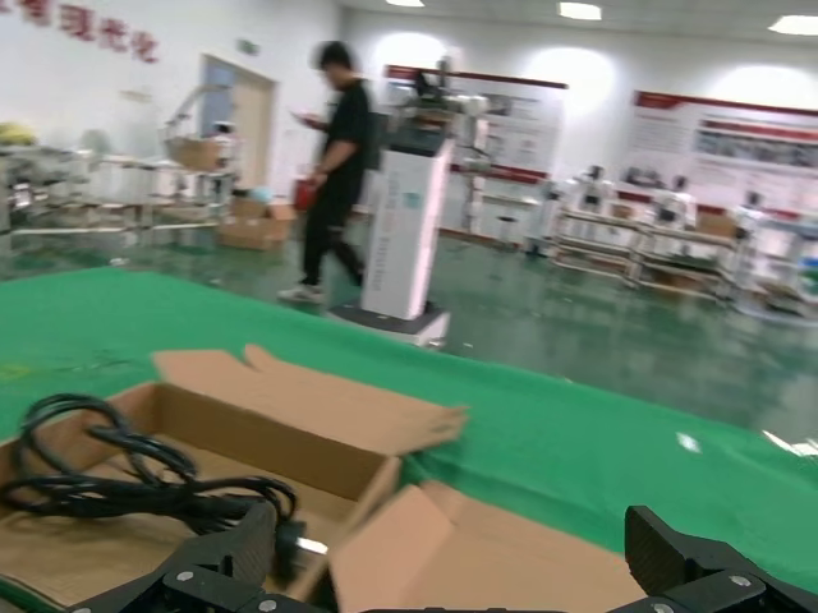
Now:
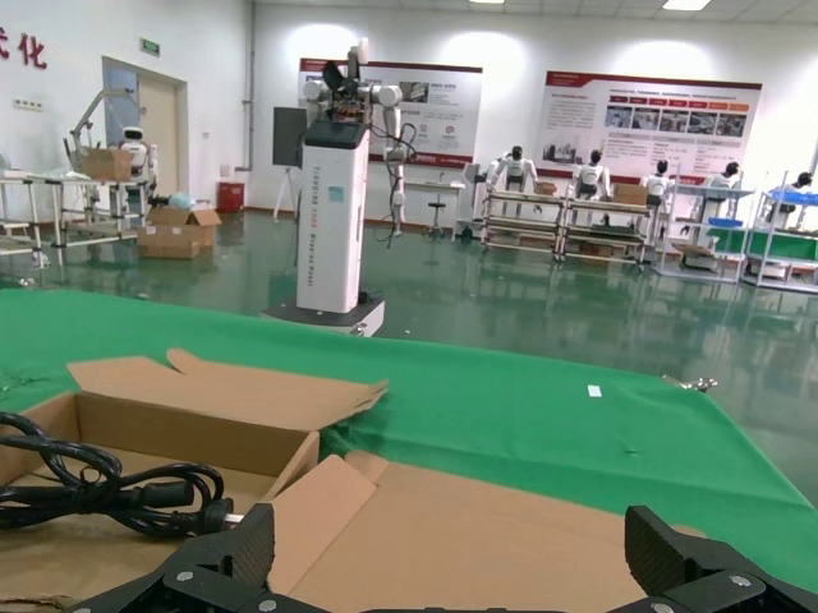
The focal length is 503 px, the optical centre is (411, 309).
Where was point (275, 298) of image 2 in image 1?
[340, 297]
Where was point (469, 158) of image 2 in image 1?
[544, 175]
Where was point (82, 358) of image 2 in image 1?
[166, 346]
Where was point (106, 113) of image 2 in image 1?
[201, 106]
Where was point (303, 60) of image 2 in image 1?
[389, 67]
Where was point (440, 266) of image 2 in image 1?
[504, 281]
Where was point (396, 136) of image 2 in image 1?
[477, 146]
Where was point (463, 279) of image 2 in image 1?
[528, 297]
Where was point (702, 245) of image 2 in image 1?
[790, 286]
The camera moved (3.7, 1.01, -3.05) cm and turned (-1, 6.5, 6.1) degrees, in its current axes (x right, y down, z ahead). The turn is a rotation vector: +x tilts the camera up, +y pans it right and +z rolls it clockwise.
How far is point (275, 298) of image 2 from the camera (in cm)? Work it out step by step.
Same point in image 1: (340, 297)
Lens distortion: small
With the camera's turn undone = (340, 297) rotated by (1, -6.5, -6.1) degrees = (279, 299)
Disparity in x = 279 - 275 = 4 px, too small to triangulate
Depth ≈ 381.9 cm
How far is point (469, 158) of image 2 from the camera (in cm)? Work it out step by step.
Same point in image 1: (544, 175)
Lens distortion: small
With the camera's turn undone = (544, 175) rotated by (1, -6.5, -6.1) degrees = (470, 158)
Disparity in x = 470 - 469 = 1 px, too small to triangulate
Depth ≈ 645.2 cm
